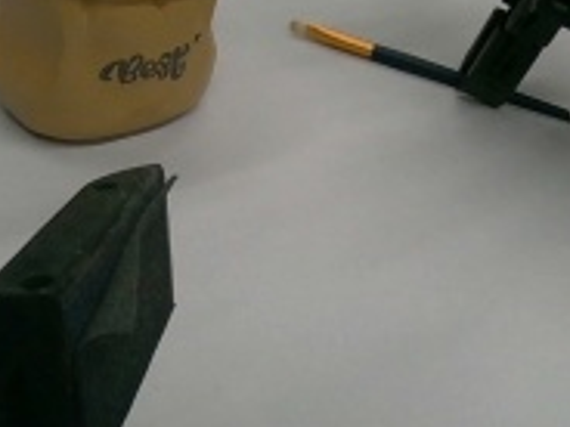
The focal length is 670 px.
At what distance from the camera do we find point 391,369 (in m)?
0.21

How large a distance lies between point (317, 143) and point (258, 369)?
112 mm

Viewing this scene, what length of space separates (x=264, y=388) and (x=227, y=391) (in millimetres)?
11

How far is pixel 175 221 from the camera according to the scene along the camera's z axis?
23.3 cm

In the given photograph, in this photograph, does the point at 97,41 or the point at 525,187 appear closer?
the point at 97,41

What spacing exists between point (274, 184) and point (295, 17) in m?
0.14

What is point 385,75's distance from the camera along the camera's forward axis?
0.33 m

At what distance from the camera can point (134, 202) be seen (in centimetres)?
8.8

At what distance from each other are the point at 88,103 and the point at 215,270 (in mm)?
74

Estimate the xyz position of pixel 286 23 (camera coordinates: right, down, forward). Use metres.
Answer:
(0.001, -0.099, 0.346)

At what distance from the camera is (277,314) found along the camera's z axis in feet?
0.70

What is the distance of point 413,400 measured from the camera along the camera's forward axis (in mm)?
201

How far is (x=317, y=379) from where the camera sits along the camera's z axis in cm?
20.0

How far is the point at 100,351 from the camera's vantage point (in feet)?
0.25

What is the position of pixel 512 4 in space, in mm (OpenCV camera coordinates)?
(109, -100, 312)

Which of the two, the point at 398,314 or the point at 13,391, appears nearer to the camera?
the point at 13,391

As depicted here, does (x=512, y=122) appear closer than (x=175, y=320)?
No
